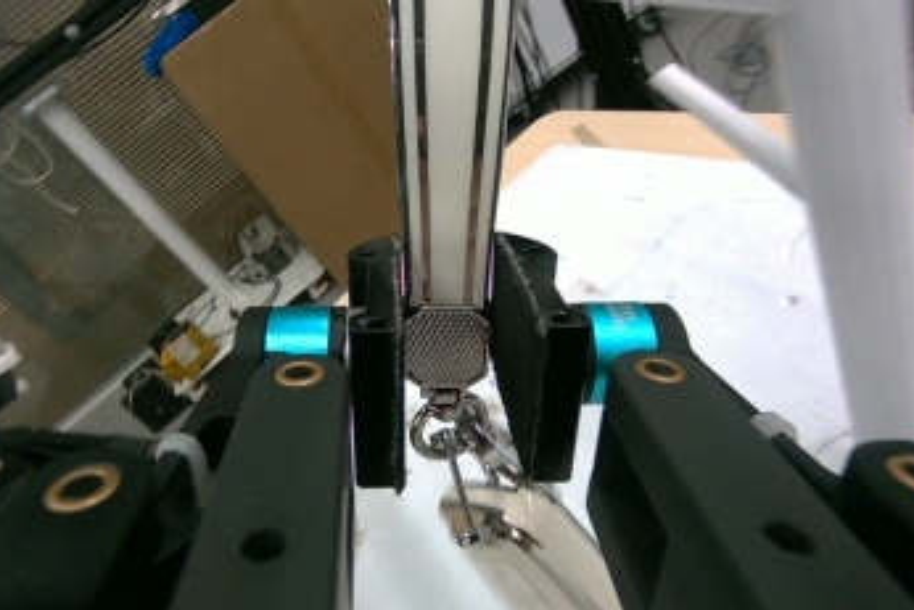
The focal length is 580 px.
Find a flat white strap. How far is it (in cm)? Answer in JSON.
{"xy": [447, 159], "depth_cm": 9.5}
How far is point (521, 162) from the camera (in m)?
0.527
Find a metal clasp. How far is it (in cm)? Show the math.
Location: (447, 349)
Endpoints: (447, 307), (447, 389)
Apparent size = 389 - 307 = 82 px
Actual size ~ 1.5 cm
Distance = focal length * actual size / apparent size = 580 * 1.5 / 82 = 10.6 cm
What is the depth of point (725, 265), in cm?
31.1
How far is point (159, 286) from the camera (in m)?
1.151
